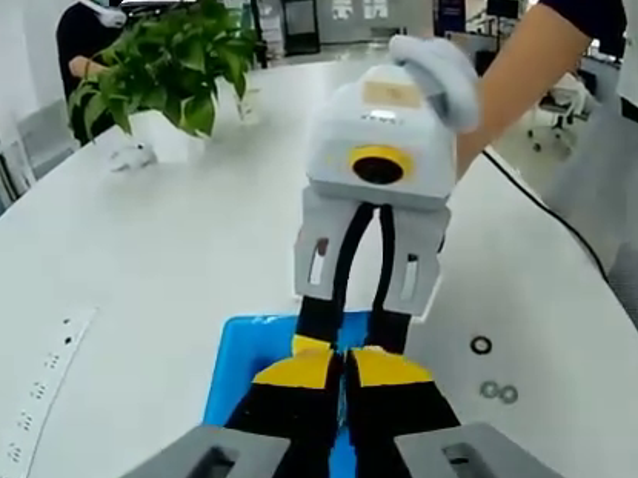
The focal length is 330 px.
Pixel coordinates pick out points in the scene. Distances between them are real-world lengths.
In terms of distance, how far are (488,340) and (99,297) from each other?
1.366 ft

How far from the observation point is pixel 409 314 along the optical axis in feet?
0.546

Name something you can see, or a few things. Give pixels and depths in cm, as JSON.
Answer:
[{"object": "potted plant", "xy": [172, 65], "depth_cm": 44.1}, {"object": "standing person", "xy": [89, 25], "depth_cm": 84.3}]

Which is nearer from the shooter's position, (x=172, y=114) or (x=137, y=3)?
(x=172, y=114)

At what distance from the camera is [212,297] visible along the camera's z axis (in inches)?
12.49

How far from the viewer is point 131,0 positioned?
11.353 ft

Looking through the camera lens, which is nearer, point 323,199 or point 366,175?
point 366,175

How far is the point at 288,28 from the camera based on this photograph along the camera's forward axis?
513.0 cm

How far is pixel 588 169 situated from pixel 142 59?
71.6 cm

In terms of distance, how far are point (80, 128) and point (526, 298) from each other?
61.95 inches

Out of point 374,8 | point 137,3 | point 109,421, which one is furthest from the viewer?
point 374,8

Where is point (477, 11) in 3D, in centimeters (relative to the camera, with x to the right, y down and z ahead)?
(291.4, -415.6, 435.3)

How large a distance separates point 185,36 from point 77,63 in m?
0.845

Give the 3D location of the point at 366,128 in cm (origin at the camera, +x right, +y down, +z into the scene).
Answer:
(2.0, -4.8, 13.2)

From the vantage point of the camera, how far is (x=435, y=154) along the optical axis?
0.135 meters

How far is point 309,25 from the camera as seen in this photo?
5046 millimetres

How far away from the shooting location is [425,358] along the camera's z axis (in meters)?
0.239

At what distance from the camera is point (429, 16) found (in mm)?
4611
